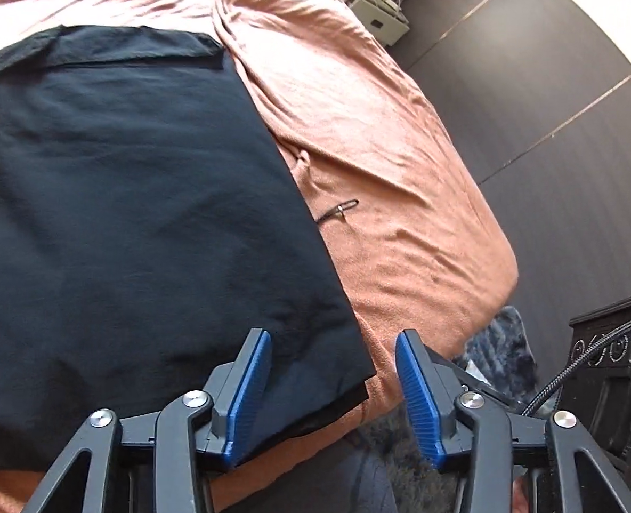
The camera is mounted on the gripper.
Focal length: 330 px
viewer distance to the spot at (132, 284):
14 centimeters
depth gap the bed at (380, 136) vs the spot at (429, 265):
7 centimeters
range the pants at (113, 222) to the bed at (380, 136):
36 centimeters
